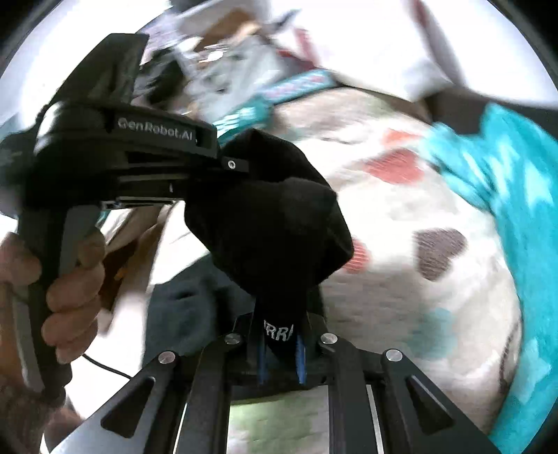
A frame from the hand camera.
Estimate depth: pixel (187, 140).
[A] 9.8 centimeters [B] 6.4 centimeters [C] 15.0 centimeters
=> B
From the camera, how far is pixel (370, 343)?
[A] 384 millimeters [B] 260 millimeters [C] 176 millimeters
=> C
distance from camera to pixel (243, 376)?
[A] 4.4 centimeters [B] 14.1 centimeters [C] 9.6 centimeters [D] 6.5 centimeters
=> D
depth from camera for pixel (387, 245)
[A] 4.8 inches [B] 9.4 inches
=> B
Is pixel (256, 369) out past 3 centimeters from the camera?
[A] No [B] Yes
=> B
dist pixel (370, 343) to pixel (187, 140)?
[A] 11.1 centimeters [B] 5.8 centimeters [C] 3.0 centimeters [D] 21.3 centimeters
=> D
